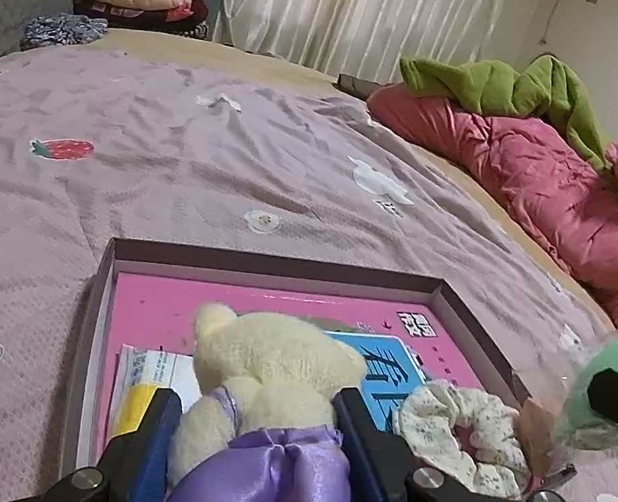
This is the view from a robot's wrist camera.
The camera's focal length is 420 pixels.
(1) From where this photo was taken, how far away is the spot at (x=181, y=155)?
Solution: 46.3 centimetres
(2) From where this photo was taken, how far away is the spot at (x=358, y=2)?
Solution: 245.6 centimetres
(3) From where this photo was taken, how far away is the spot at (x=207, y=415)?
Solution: 10.0 centimetres
